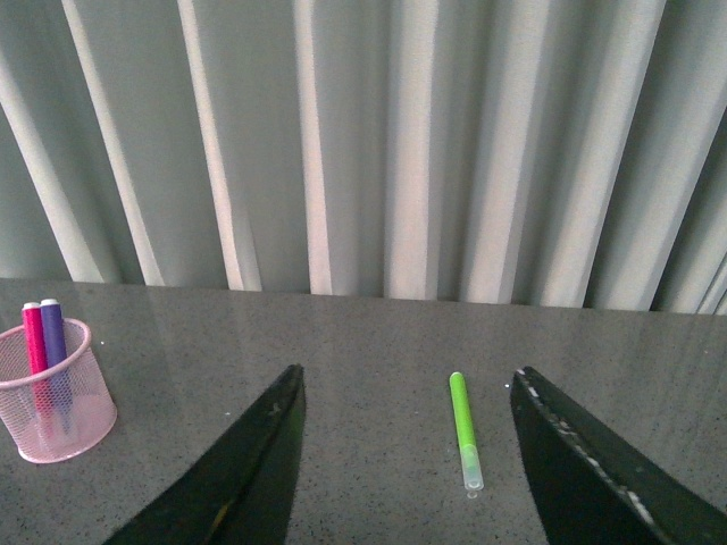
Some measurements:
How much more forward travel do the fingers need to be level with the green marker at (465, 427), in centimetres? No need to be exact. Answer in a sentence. To be level with the green marker at (465, 427), the gripper must still advance 22 centimetres.
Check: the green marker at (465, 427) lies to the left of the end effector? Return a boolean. false
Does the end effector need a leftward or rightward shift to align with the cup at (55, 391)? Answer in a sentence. To center on the cup at (55, 391), the arm must translate left.
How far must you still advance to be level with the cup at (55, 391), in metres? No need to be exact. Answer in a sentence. Only counting the approach direction, the cup at (55, 391) is forward of the fingertip plane by 0.20 metres.
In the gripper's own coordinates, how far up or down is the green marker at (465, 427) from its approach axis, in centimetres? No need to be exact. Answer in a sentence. In the gripper frame, the vertical correction needed to align with the green marker at (465, 427) is 26 centimetres down.
